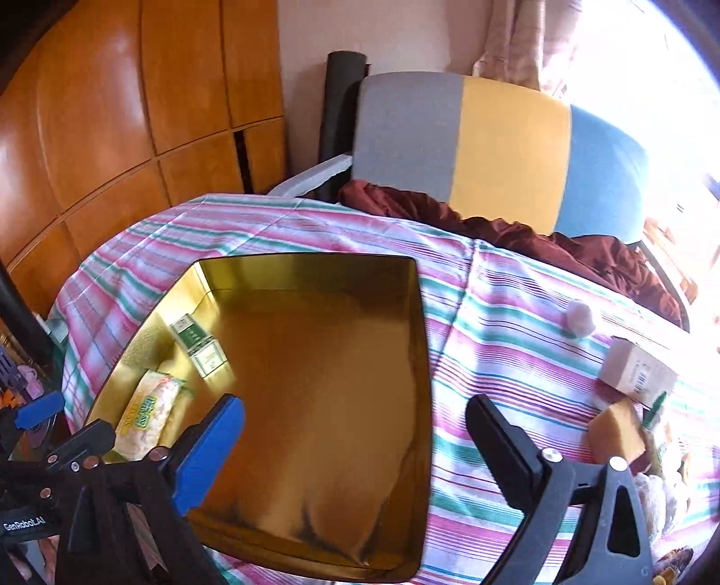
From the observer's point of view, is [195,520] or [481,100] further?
[481,100]

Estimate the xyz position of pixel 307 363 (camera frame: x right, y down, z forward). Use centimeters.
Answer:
(-4.3, 4.6, 25.2)

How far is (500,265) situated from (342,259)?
236mm

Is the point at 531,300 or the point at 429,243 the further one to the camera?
the point at 429,243

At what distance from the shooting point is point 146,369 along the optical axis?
0.755 feet

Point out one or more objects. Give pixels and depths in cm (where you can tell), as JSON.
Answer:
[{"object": "white ball", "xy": [581, 317], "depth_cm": 24.8}, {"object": "gold metal tray", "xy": [324, 387], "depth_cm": 23.3}, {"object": "white box", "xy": [637, 371]}, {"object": "yellow block", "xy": [617, 434]}, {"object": "WEIDAN snack packet", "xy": [146, 416], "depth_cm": 17.9}, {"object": "striped tablecloth", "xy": [518, 360], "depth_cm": 24.0}]

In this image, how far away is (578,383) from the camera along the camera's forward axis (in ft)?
0.704

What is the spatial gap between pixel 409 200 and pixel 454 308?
340mm

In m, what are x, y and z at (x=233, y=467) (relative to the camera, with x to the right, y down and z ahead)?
(-0.096, 0.122, 0.179)

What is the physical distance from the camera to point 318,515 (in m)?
0.155

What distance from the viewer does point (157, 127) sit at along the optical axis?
581 mm

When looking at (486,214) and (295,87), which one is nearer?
(486,214)

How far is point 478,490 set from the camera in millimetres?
158

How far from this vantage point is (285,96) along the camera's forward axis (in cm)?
105.9

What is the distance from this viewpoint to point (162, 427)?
18.9 cm

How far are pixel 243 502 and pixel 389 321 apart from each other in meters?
0.219

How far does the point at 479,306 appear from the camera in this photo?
30.9 centimetres

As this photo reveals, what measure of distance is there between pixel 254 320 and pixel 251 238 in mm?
213
